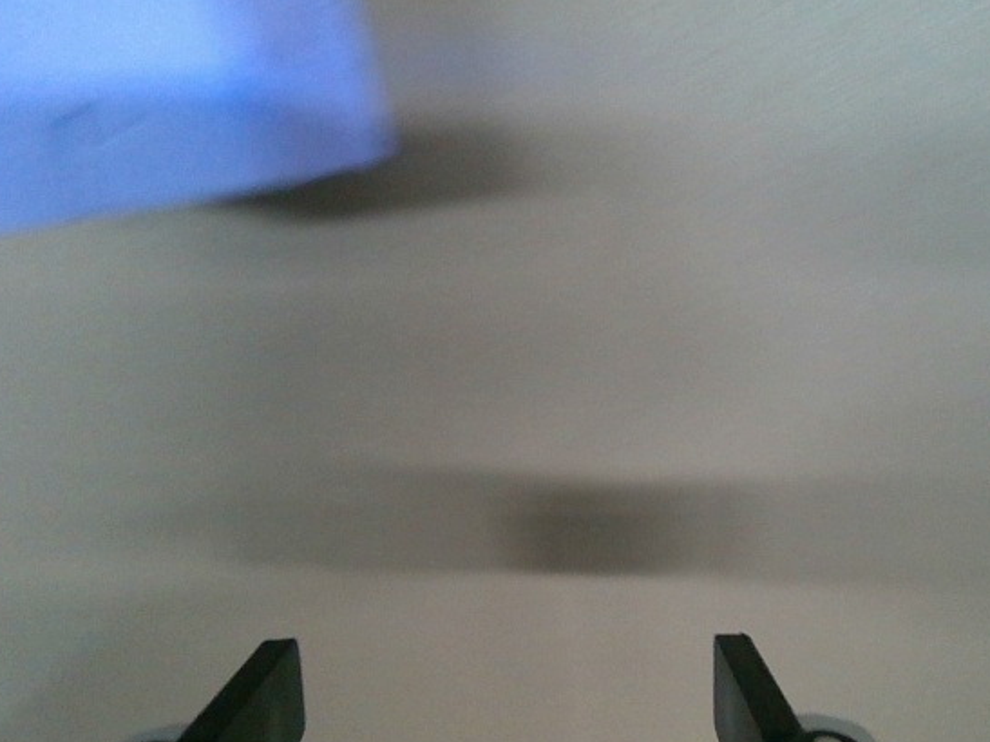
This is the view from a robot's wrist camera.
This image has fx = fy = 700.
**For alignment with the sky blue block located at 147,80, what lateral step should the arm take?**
left: 5.7 cm

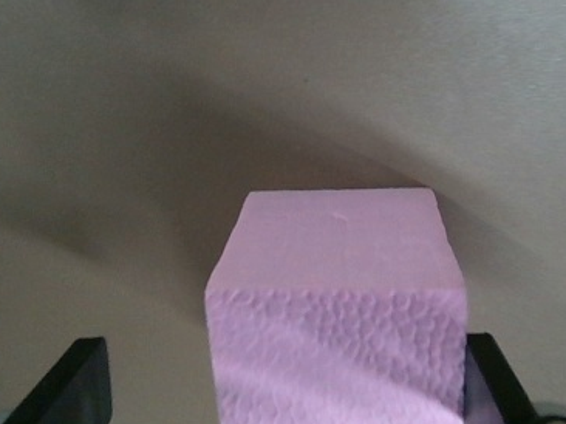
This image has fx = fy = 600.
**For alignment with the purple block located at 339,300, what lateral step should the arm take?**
right: 1.3 cm

